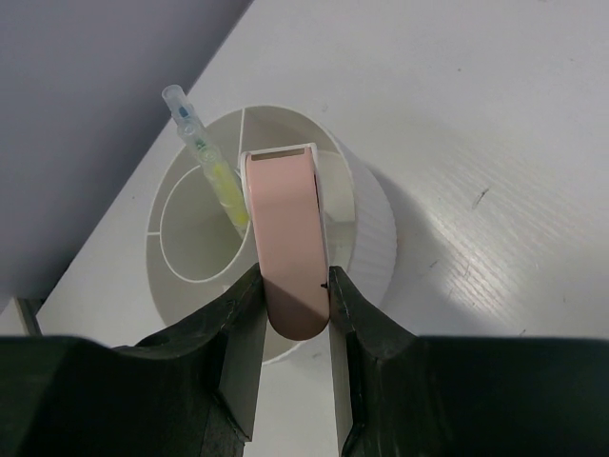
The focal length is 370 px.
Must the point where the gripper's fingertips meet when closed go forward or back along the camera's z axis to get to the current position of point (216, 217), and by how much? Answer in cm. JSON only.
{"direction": "forward", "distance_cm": 6.9}

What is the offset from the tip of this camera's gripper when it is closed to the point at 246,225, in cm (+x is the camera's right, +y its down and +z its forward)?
(-2.5, -1.9, 2.6)

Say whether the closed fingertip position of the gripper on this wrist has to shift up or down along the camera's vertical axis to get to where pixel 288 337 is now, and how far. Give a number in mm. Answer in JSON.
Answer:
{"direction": "down", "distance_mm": 21}

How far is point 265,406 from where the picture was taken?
284 mm

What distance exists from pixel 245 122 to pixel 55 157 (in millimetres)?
295

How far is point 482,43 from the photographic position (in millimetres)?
254

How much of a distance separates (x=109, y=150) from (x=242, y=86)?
7.34 inches

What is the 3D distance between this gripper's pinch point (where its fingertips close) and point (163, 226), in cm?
9.3

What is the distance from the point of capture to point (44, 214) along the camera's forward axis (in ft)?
1.409

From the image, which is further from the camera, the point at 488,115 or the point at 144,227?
the point at 144,227

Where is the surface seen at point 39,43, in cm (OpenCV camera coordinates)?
(-24.2, -16.1, 32.7)

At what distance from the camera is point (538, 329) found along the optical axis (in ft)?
0.688

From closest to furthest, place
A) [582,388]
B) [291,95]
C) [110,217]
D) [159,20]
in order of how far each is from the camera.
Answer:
[582,388] → [291,95] → [159,20] → [110,217]

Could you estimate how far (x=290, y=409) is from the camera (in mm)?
273

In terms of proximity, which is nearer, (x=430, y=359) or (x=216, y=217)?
(x=430, y=359)

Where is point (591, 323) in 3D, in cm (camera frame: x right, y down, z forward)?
(15.0, 5.2, 19.9)

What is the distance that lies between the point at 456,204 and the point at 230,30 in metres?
0.294

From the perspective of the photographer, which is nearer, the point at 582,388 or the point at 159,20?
the point at 582,388

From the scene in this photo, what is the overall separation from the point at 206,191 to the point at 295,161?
10.0 centimetres

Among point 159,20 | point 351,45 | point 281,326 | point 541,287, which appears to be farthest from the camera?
point 159,20

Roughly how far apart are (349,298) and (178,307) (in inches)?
6.44

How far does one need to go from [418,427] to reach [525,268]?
218 millimetres

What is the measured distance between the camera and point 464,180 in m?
0.244

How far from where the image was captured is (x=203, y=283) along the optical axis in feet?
0.580

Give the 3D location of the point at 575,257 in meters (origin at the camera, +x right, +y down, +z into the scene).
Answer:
(0.147, 0.018, 0.207)

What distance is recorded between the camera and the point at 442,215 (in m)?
0.247

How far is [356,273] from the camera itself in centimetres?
17.9
